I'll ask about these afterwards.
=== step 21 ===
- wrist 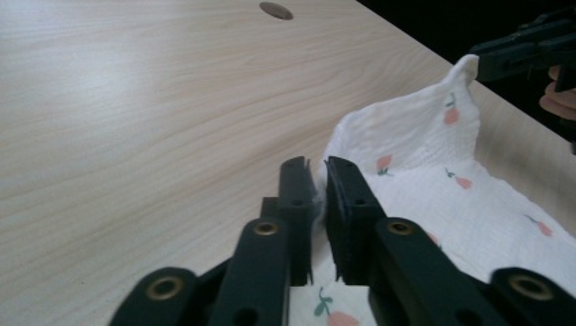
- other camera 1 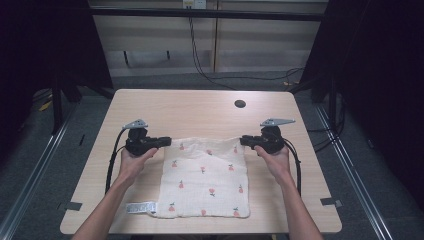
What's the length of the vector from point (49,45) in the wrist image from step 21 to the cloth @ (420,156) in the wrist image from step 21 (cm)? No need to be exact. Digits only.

31

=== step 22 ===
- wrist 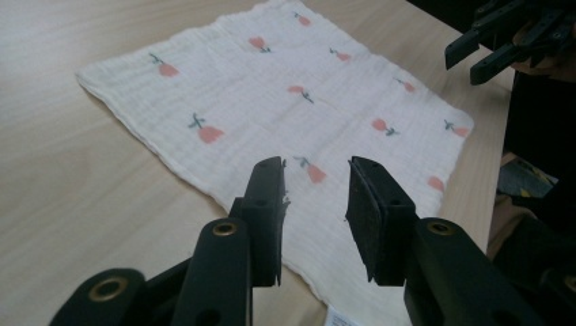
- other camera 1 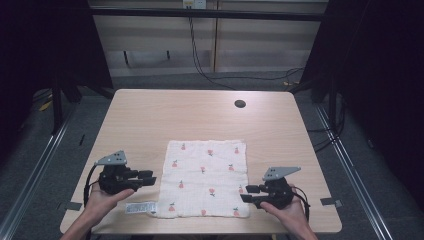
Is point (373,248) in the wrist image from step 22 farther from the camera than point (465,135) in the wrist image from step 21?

No

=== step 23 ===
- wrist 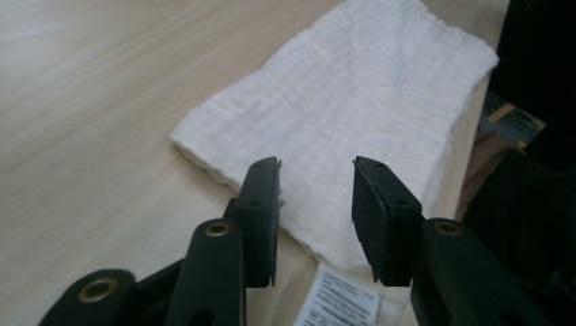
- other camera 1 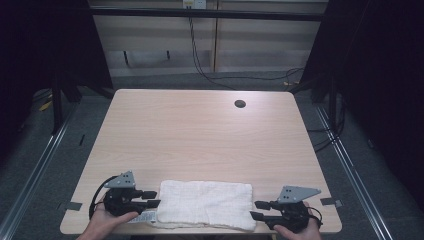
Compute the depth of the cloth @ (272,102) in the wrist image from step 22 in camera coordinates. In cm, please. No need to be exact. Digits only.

25

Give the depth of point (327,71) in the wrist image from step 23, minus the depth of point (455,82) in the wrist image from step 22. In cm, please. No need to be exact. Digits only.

-17

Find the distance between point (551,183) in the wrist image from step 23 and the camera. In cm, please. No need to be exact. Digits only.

27

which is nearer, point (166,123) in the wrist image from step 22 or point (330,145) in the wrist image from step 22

point (166,123) in the wrist image from step 22

